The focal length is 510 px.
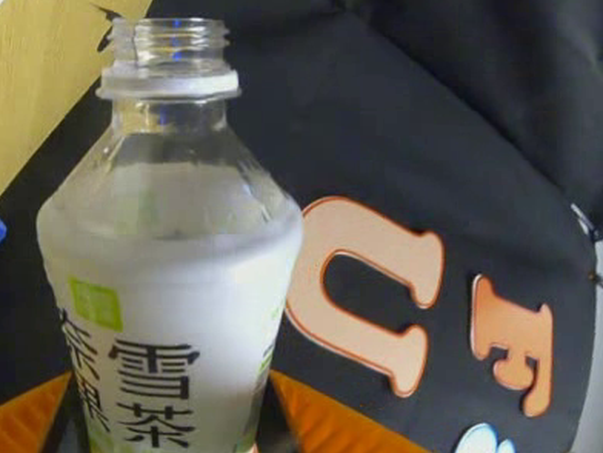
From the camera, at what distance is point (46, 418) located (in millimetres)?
103

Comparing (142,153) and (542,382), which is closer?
(142,153)

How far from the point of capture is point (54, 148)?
0.56 metres

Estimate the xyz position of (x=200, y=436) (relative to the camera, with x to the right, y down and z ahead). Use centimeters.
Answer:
(-1.9, 5.3, 9.8)

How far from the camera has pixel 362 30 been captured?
85.9 centimetres

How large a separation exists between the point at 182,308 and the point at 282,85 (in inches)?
28.27

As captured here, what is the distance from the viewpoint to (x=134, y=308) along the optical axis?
7.7cm

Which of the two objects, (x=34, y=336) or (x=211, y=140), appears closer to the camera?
(x=211, y=140)

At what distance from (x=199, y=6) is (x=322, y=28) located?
0.22m

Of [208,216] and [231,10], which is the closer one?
[208,216]

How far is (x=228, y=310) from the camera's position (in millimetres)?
83

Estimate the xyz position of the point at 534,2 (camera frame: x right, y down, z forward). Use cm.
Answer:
(45.3, -41.9, 73.9)

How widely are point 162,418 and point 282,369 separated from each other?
0.52 metres

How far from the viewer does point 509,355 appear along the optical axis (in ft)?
2.88

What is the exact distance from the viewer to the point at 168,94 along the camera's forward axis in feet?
0.26

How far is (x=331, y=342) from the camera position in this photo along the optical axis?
0.64 m
